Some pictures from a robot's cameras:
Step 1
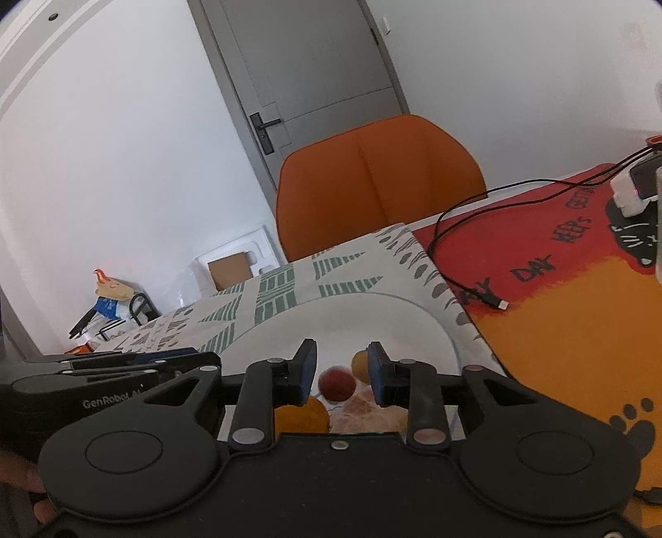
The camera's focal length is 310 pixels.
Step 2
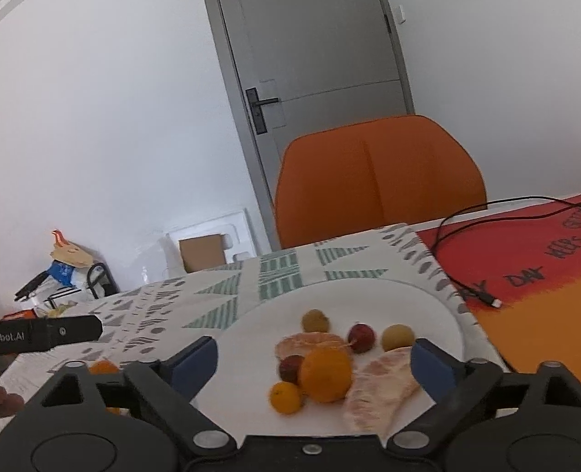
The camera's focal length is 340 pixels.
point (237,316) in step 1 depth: 38.5 centimetres
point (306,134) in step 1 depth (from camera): 148.1 centimetres
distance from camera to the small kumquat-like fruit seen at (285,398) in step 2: 22.5 centimetres
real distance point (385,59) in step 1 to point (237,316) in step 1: 157.3 centimetres
